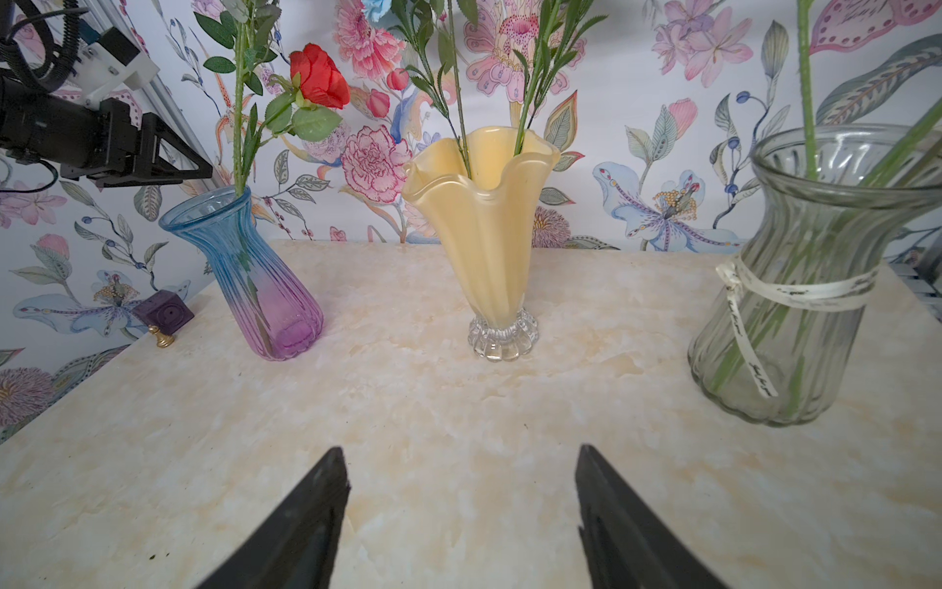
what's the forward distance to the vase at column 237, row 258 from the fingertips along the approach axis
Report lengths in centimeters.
Approx. 31.2 cm
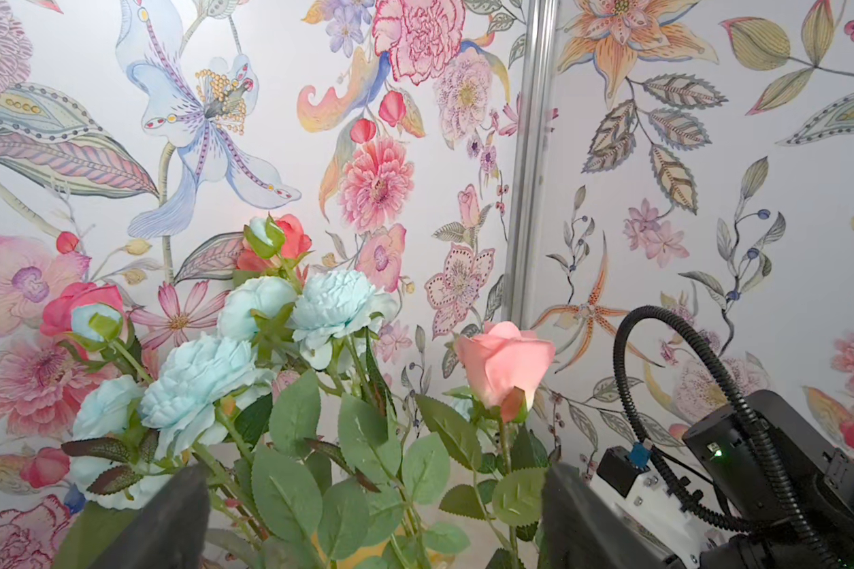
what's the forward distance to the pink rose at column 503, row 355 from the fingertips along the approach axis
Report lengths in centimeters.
Approx. 16.4 cm
